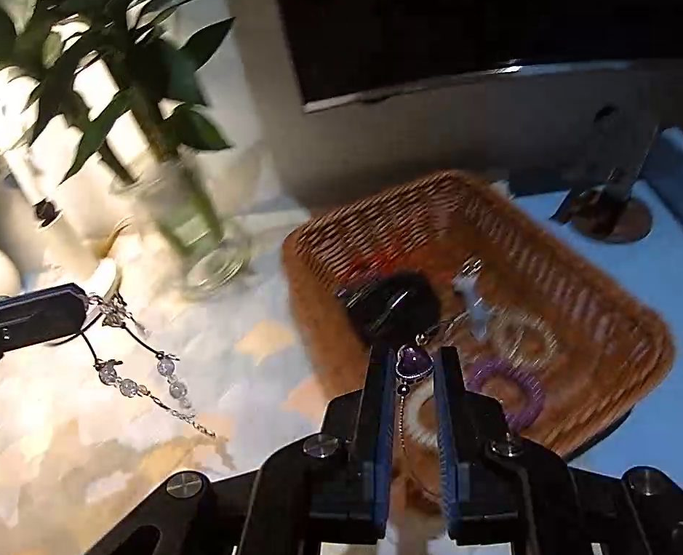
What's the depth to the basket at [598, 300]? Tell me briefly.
The basket at [598, 300] lies at roughly 264 millimetres from the camera.
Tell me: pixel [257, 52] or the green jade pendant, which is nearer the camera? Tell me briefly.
No green jade pendant in view, so I can't say.
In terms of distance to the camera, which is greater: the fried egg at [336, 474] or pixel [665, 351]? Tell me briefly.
I can't answer that: there isn't a fried egg in the photo.
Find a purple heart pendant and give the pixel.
[414, 363]
